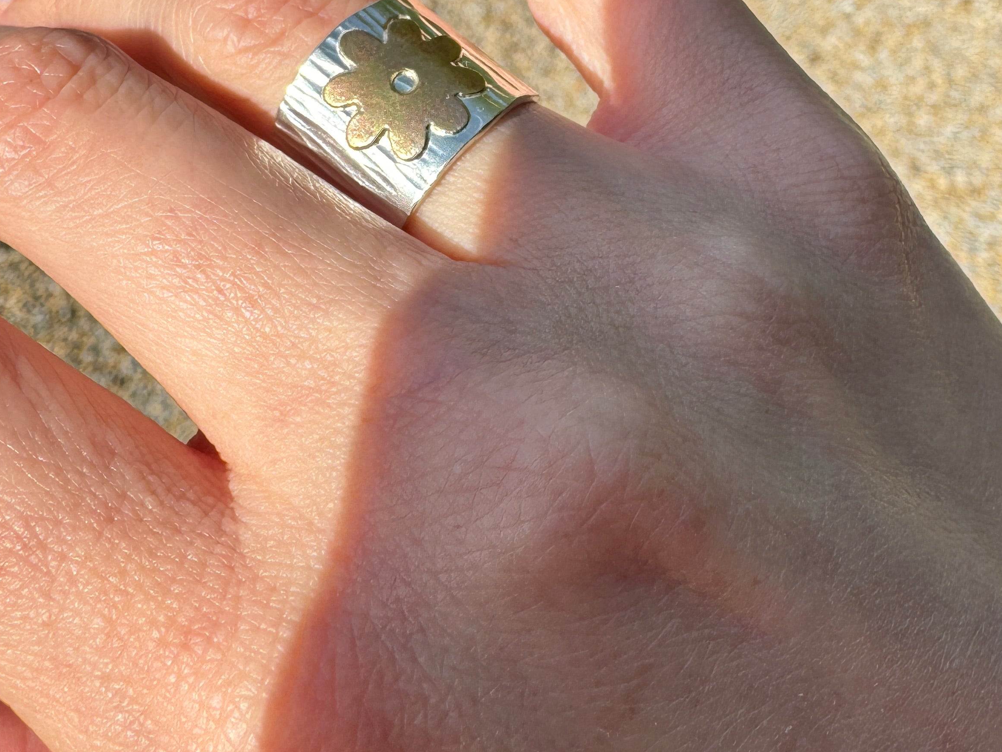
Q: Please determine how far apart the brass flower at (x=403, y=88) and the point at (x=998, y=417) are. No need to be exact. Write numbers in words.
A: Six centimetres.
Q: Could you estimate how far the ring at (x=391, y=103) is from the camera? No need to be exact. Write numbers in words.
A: Thirteen centimetres.
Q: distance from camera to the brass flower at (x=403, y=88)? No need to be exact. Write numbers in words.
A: Thirteen centimetres.
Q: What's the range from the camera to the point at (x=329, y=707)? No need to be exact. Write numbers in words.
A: Eleven centimetres.
